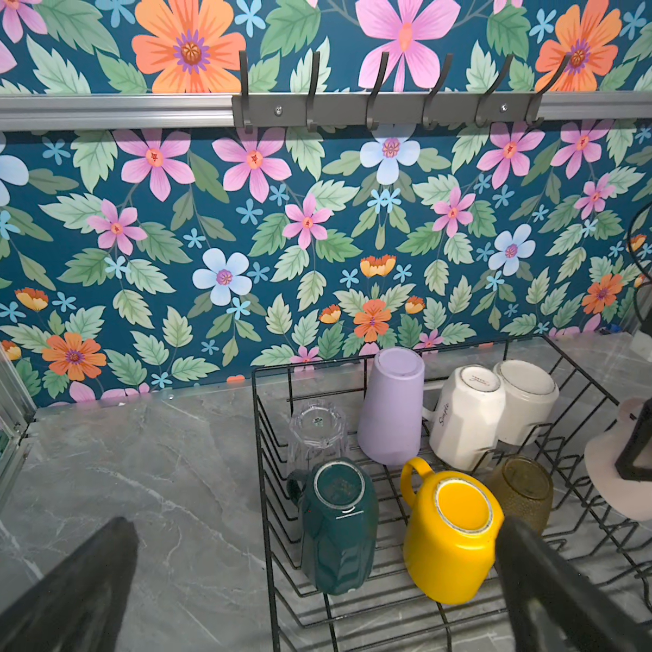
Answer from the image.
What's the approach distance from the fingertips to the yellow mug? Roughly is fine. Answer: 164mm.
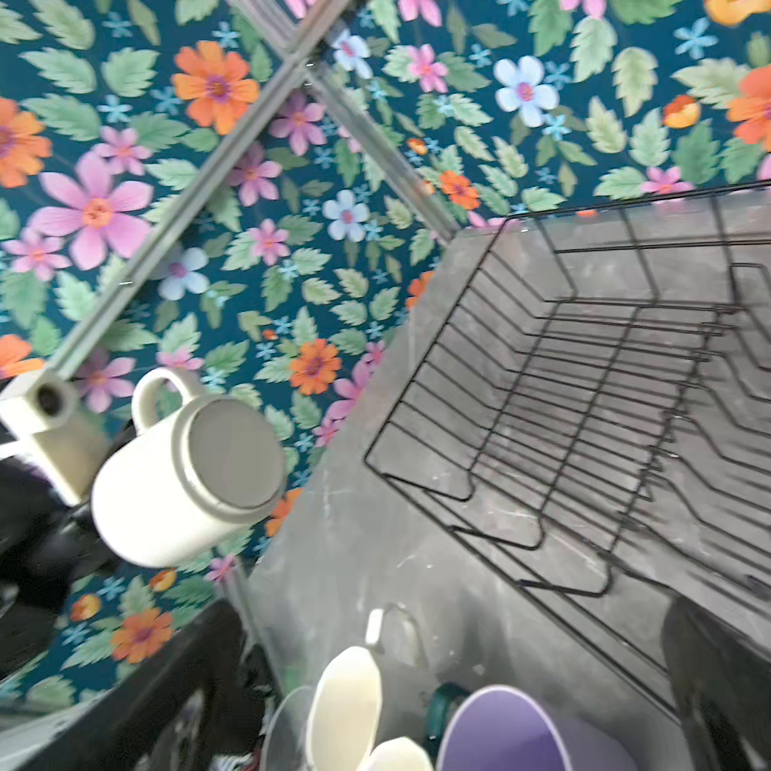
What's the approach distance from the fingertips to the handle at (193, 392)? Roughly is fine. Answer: 178mm.
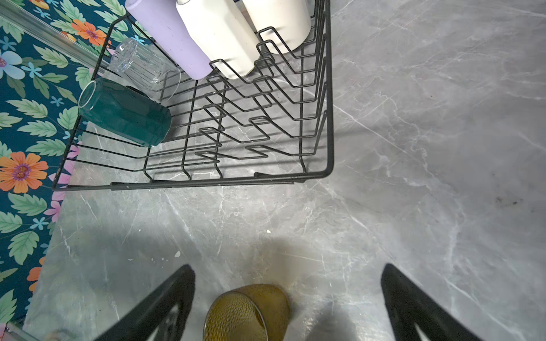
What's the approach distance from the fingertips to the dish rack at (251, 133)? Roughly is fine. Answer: 251mm.
